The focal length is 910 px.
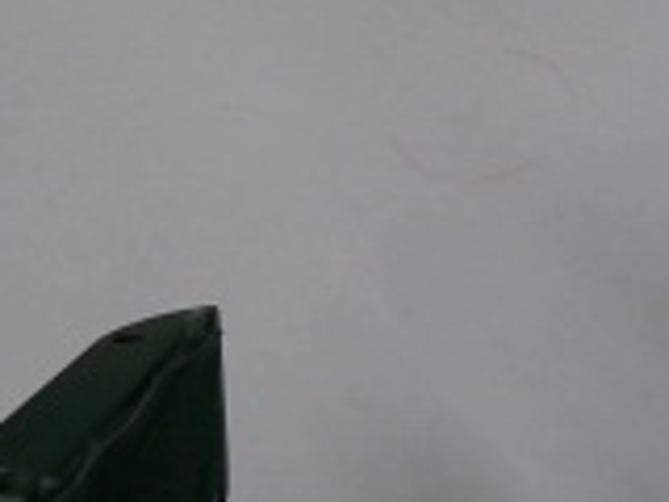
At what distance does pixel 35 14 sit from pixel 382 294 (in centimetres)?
14.6

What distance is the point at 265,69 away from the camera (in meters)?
0.223

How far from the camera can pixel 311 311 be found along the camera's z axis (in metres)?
0.175

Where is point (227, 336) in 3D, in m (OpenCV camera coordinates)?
(-0.019, 0.016, 0.177)

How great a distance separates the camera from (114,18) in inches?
9.95

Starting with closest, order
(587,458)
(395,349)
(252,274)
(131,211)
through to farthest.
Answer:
1. (587,458)
2. (395,349)
3. (252,274)
4. (131,211)

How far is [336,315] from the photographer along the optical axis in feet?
0.566

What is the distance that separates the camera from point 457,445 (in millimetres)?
149

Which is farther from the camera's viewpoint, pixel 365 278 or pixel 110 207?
pixel 110 207

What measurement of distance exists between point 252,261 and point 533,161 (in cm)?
6.0

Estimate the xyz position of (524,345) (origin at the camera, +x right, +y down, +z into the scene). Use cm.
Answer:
(3.4, 1.7, 15.6)

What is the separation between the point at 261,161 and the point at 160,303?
3.9 centimetres

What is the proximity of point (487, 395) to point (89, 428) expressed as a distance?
94mm

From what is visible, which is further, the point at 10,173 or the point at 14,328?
the point at 10,173

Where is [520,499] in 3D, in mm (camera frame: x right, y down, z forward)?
(29, 39, 140)

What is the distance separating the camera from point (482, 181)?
18.2 centimetres

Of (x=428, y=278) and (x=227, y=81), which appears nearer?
(x=428, y=278)

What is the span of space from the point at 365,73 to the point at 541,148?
0.049 meters

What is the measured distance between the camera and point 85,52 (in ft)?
0.809

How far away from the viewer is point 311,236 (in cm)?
18.6

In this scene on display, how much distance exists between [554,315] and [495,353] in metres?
0.013

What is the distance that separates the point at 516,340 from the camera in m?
0.157

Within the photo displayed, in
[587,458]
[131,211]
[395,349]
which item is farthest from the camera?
[131,211]
